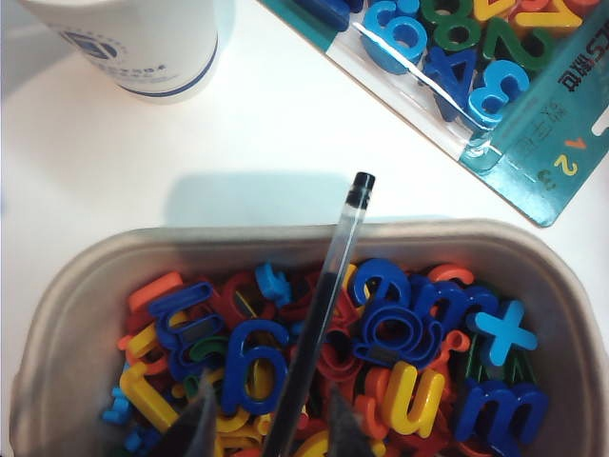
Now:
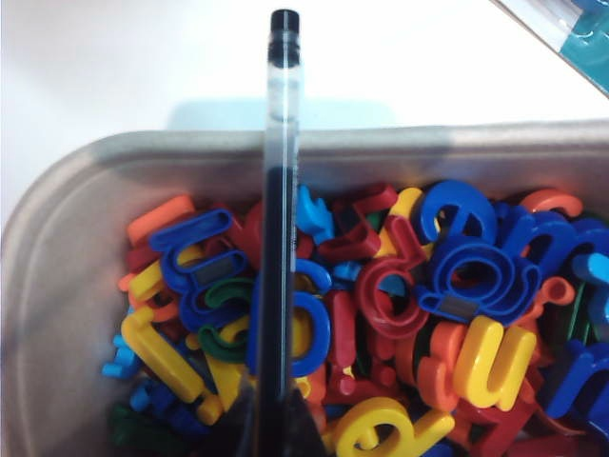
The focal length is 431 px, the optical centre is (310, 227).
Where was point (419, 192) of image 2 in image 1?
[354, 267]
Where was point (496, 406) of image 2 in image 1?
[416, 433]
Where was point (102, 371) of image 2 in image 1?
[102, 417]
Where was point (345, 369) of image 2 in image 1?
[301, 408]
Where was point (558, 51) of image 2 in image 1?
[457, 160]
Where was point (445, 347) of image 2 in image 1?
[375, 386]
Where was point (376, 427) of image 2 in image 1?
[324, 454]
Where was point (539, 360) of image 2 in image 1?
[449, 396]
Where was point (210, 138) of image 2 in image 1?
[199, 233]
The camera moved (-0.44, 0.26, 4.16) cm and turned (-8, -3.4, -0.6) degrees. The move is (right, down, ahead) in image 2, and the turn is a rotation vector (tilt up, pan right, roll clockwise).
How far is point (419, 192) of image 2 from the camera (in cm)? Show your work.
Match in image 1: (354, 267)
Lens distortion: small
Corrected for the turn = (354, 267) rotated by (8, 3.4, 0.6) degrees = (380, 207)
Shift in x = 380 - 419 = -39 px
Pixels from centre = 380 - 310 = 70 px
Depth = (focal length * move right - pixels from centre * move ahead) / shift = (431 * (-0.44) - 70 * 4.16) / (-39) = (-189.64 - 291.2) / (-39) = -480.84 / (-39) = 12.3 cm
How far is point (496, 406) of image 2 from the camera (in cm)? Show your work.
Match in image 1: (416, 433)
Lens distortion: small
Corrected for the turn = (416, 433) rotated by (8, 3.4, 0.6) degrees = (435, 367)
Shift in x = 435 - 496 = -61 px
Pixels from centre = 435 - 310 = 125 px
Depth = (focal length * move right - pixels from centre * move ahead) / shift = (431 * (-0.44) - 125 * 4.16) / (-61) = (-189.64 - 520) / (-61) = -709.64 / (-61) = 11.6 cm
